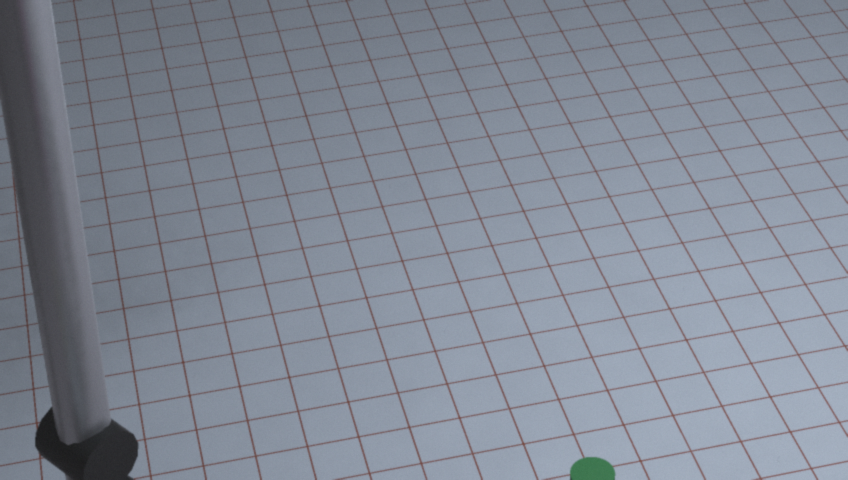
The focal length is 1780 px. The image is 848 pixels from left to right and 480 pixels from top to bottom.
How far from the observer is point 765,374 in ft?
4.98

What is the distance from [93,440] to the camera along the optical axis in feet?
4.29

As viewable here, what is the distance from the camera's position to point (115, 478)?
133.6 cm

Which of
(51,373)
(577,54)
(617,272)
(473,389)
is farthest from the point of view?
(577,54)

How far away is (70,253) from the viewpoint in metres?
1.21

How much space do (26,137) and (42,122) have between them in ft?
0.05

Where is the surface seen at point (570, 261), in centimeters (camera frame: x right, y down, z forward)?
(13.6, 2.0, 164.4)

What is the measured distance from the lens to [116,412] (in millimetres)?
1502

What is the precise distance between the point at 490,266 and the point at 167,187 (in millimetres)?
342

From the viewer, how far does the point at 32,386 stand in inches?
60.26

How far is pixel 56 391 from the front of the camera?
4.219 ft

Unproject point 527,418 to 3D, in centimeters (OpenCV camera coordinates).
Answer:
(8.6, 14.9, 148.3)

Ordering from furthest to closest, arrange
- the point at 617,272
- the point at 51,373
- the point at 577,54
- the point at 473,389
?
the point at 577,54 > the point at 617,272 > the point at 473,389 > the point at 51,373

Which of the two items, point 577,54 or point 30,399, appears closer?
point 30,399

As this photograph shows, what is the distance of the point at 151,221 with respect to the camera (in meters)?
1.71

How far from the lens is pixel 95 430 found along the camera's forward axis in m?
1.31

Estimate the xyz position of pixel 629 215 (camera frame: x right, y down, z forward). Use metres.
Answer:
(0.196, -0.023, 1.696)

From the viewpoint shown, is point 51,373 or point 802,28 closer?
point 51,373

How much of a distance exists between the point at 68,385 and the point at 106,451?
0.220 ft

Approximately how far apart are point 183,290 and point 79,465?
1.126 feet

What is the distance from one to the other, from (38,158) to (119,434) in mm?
254

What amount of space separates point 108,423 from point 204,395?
0.660ft
